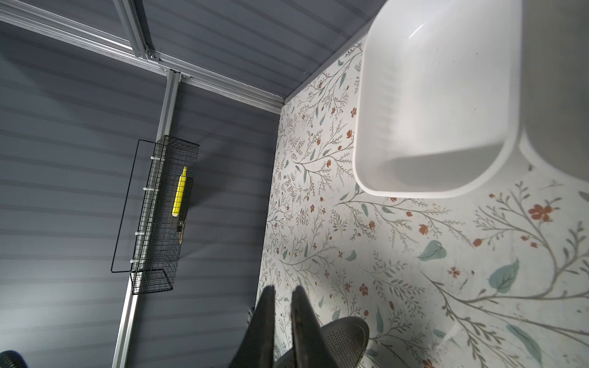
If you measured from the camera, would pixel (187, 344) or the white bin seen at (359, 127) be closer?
The closer one is the white bin seen at (359, 127).
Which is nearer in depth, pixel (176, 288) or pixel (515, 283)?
Pretty sure it's pixel (515, 283).
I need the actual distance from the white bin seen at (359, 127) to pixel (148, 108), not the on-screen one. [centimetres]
Just about 64.9 cm.
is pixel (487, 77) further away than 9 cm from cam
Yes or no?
Yes
